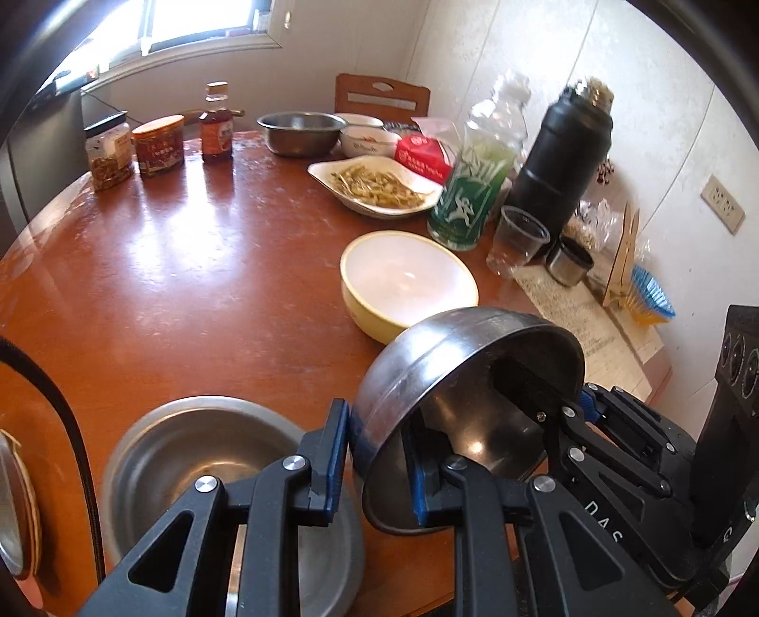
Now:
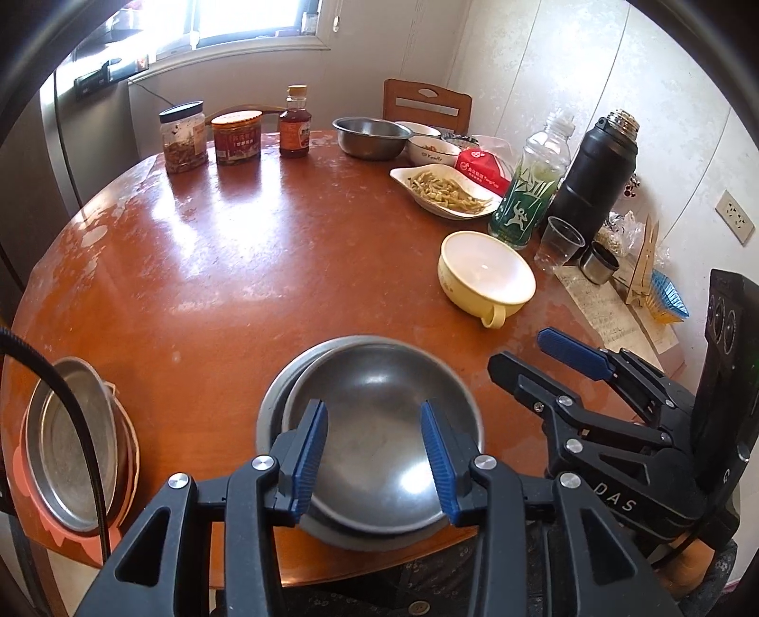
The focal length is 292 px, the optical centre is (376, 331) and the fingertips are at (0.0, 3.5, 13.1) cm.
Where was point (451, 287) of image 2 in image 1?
[353, 310]
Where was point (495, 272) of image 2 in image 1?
[425, 282]
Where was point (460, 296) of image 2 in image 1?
[365, 322]
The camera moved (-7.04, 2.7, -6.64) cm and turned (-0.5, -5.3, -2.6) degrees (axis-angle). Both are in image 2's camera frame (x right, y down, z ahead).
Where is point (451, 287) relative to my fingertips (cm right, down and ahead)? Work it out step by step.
In image 1: (353, 310)
Lens distortion: small
Without the rotation = (353, 310) rotated by (0.5, 5.3, 2.6) degrees = (381, 307)
Parallax in x = 381 − 451 = -70 px
Pixels from centre = 381 − 376 = 5 px
Depth = (focal length × move right − pixels from centre × move ahead) ÷ parallax = (292 × (-7.04) − 5 × (-6.64)) ÷ (-70) = (-2055.68 − (-33.2)) ÷ (-70) = -2022.48 ÷ (-70) = 28.9 cm
Right of the camera ≈ 7.6 cm
Down from the camera ≈ -4.5 cm
From the fingertips = (right, down, depth) − fingertips = (7.6, -4.5, 28.9) − (0.0, 3.5, 13.1) = (7.6, -8.0, 15.8) cm
If I closed now, would that point be between the fingertips? no
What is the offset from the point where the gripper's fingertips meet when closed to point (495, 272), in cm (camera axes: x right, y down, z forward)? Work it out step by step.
In image 1: (425, 282)
Lens distortion: too large to triangulate
Depth ≈ 32.6 cm
Right of the camera ≈ 14.3 cm
Down from the camera ≈ -7.2 cm
From the fingertips = (right, down, depth) − fingertips = (14.3, -7.2, 32.6) − (0.0, 3.5, 13.1) = (14.3, -10.7, 19.5) cm
If I closed now, would that point be between the fingertips? no
